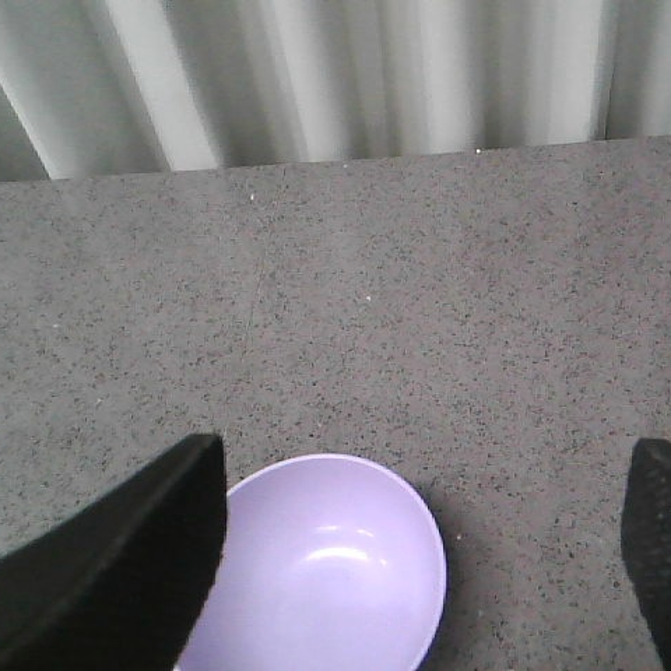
<question>Looking at the gripper, is the bowl near (330, 580) off to its left or its right? Tell me briefly.</question>
<answer>Looks like left.</answer>
<question>Find the gripper-frame vertical offset from the pointing axis to the bowl near (330, 580). Tell me briefly.</question>
<answer>Around 20.1 centimeters down, I think.</answer>
<question>Forward gap along the tool axis between gripper tips and the bowl near (330, 580)? Tell me briefly.</question>
<answer>Close to 20.0 centimeters.</answer>
